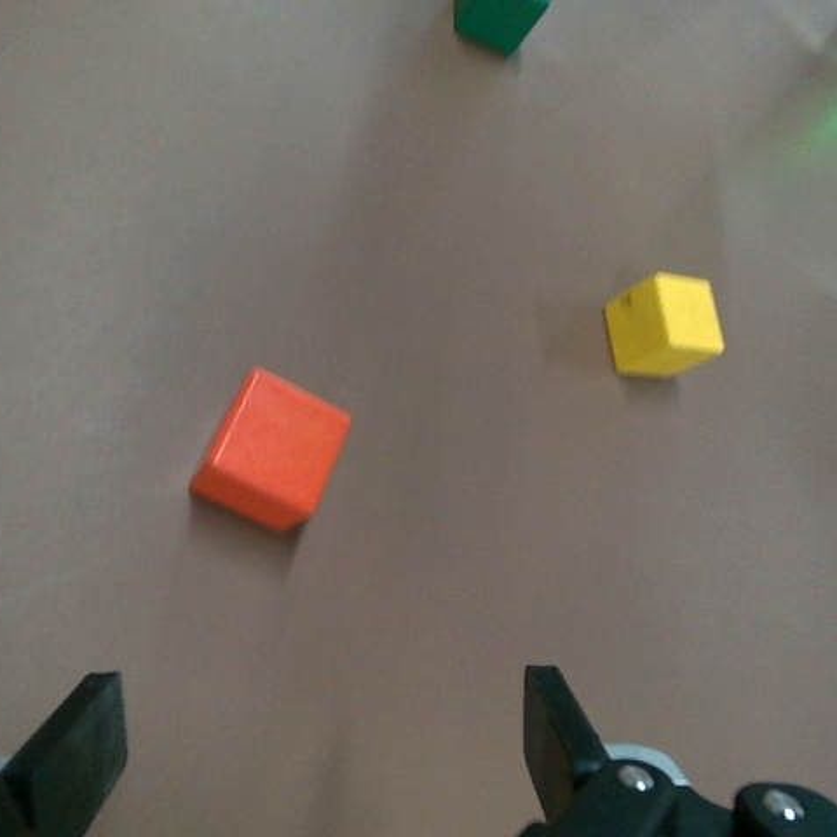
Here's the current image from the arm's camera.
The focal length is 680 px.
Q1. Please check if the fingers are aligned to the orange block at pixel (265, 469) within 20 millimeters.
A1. no

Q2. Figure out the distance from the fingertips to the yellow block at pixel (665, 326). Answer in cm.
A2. About 34.2 centimeters straight-line.

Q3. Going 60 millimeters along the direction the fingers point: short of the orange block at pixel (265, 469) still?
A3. yes

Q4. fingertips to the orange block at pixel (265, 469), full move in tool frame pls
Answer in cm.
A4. Move 3.4 centimeters to the left, 3.3 centimeters up and 12.7 centimeters forward.

